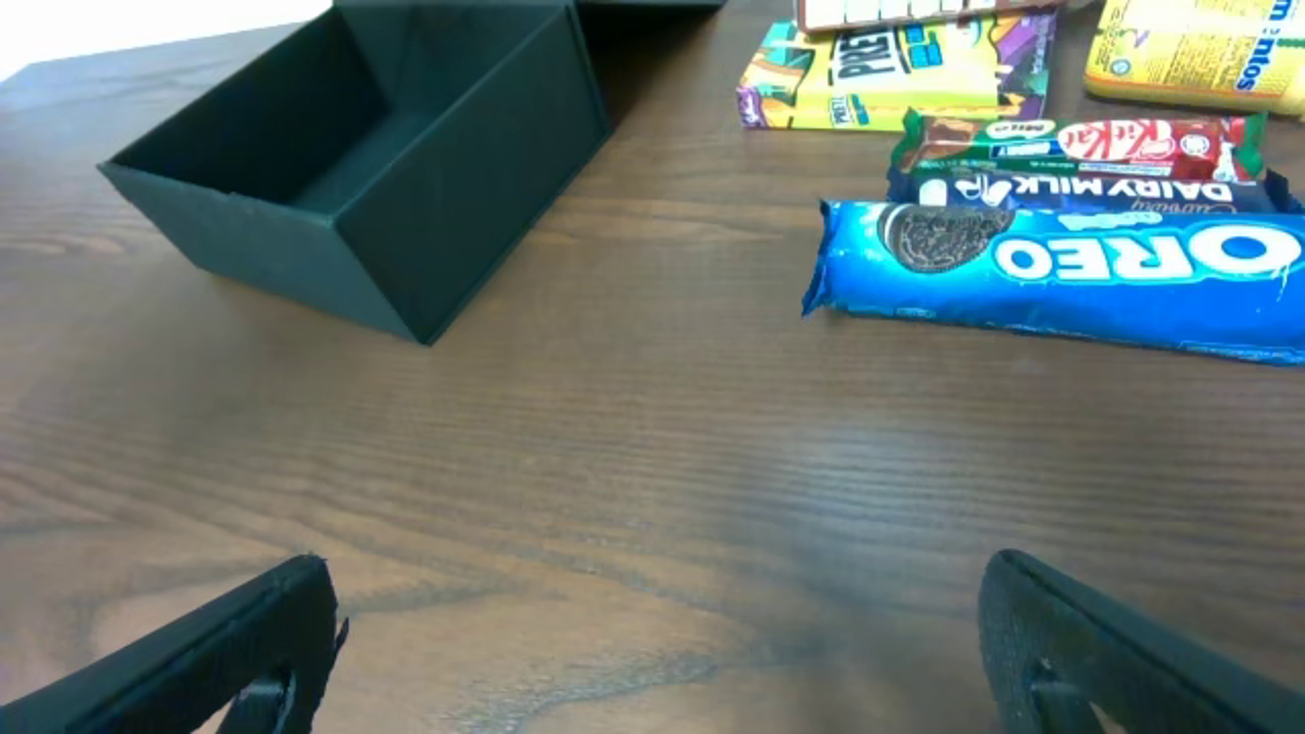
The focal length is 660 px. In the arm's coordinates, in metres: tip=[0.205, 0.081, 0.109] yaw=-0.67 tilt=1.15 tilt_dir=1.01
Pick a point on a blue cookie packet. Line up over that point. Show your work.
Blue cookie packet: pixel (1175, 282)
Where the gripper would land: below the image
Error right in the image ≈ 0.154 m
Error up in the image ≈ 0.125 m
Image right, in the arm's axes = (cos(yaw), sin(yaw)) = (cos(-0.67), sin(-0.67)) = (0.784, -0.621)
Image up, in the arm's axes = (-sin(yaw), cos(yaw)) = (0.621, 0.784)
Move = error right × image right + error up × image up = 0.154 × (0.784, -0.621) + 0.125 × (0.621, 0.784) = (0.198, 0.002) m
Goal = tip + move = (0.205, 0.081) + (0.198, 0.002) = (0.403, 0.083) m
Distance to move = √(0.198² + 0.002²) = 0.198 m
Lined up before the move (within 0.02 m)? 0.198 ≥ 0.02, so no
